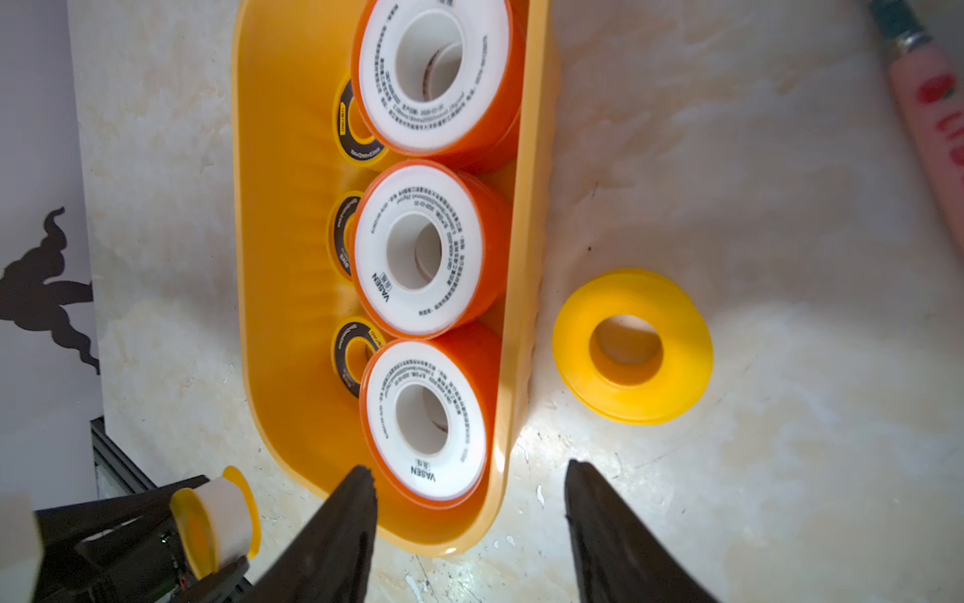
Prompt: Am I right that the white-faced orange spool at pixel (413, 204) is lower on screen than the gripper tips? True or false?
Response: false

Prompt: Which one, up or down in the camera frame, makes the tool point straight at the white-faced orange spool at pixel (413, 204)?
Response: up

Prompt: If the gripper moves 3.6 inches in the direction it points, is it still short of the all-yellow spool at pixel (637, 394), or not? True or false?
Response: false

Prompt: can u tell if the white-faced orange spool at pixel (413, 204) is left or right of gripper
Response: left

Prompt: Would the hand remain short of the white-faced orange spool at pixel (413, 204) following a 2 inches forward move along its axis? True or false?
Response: true

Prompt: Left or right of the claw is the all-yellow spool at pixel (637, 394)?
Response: right

